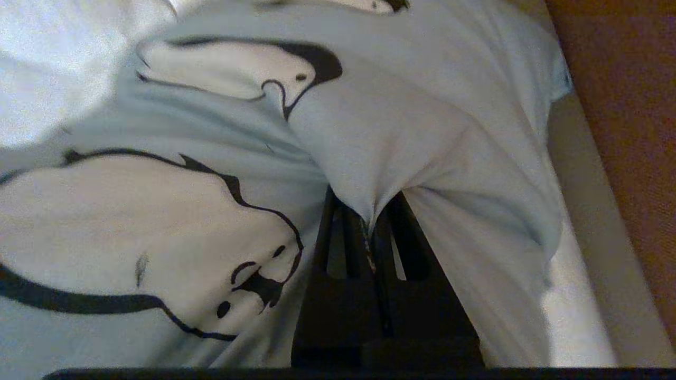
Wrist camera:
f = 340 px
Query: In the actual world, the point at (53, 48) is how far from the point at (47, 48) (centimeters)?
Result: About 0.5 centimeters, straight-line.
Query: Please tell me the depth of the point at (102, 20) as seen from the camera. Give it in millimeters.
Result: Looks like 434 millimeters.
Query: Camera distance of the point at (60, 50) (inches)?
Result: Depth: 16.6 inches.
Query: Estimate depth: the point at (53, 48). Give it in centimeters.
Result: Roughly 41.7 centimeters from the viewpoint.
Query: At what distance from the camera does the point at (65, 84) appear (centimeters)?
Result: Estimated at 43.9 centimeters.
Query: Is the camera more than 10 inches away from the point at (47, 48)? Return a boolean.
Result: True
